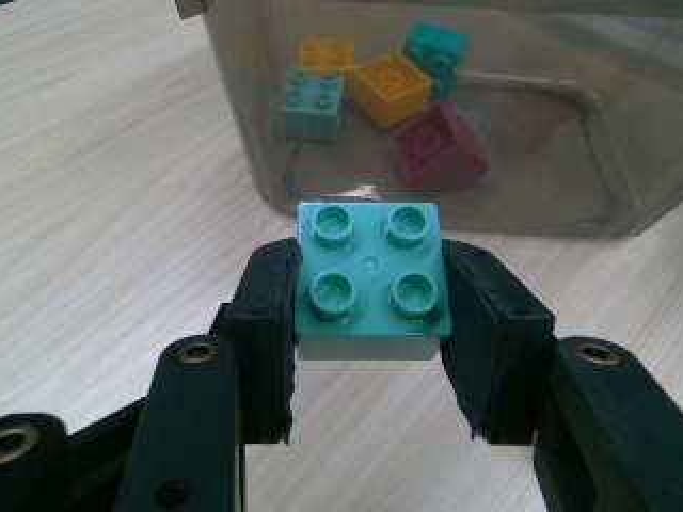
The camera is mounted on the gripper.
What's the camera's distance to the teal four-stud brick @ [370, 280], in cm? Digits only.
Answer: 10.3
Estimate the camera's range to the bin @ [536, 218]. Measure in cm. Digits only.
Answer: 21.4
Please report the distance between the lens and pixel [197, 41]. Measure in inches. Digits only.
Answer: 12.4
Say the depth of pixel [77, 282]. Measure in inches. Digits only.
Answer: 8.2
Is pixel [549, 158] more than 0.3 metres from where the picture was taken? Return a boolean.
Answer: False
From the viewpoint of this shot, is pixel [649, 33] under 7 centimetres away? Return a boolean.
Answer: False
